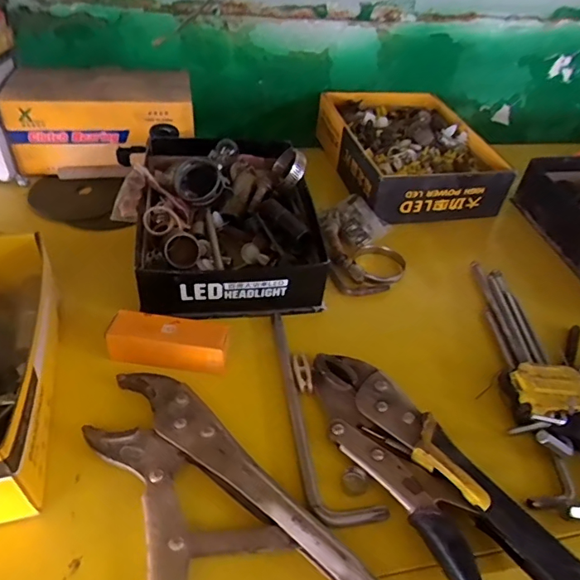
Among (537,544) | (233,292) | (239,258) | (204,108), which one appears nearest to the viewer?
(537,544)

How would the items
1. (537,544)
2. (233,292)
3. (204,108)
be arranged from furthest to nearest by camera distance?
(204,108) > (233,292) > (537,544)

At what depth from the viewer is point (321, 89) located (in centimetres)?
60.2

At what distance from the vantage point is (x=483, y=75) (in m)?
0.644

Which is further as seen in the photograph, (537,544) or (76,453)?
(76,453)

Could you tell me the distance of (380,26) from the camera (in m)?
0.569

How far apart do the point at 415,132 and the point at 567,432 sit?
362mm

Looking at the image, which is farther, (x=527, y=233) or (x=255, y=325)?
(x=527, y=233)

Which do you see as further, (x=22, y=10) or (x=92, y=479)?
(x=22, y=10)

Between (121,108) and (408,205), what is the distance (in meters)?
0.304

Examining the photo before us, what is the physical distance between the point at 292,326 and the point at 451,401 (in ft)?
0.435

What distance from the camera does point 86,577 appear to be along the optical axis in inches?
9.79

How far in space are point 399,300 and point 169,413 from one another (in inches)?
8.42

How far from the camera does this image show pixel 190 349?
333 mm

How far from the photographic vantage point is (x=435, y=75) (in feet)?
2.056

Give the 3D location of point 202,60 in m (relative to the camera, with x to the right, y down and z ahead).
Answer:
(-0.099, -0.262, 0.554)

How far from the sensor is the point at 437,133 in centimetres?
54.7

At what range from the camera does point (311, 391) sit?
0.335 metres

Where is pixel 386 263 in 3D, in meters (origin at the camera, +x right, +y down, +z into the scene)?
(0.091, -0.025, 0.455)

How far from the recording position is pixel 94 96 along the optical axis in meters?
0.497

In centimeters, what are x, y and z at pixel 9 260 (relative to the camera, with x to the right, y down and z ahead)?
(-20.3, -2.1, 35.2)

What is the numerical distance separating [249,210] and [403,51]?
0.316 meters

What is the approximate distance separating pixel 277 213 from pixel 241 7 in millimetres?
262
